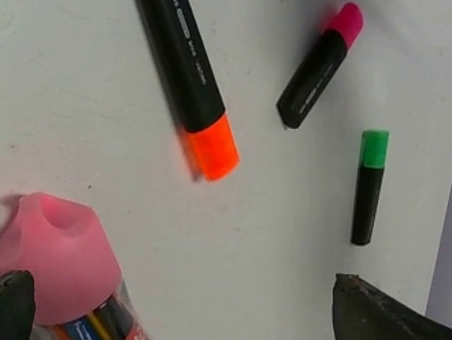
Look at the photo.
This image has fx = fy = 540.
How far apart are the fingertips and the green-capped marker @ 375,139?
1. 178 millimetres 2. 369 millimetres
2
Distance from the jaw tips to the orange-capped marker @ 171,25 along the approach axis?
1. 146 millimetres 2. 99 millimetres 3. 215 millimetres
1
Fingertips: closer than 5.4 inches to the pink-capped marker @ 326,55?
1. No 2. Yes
1
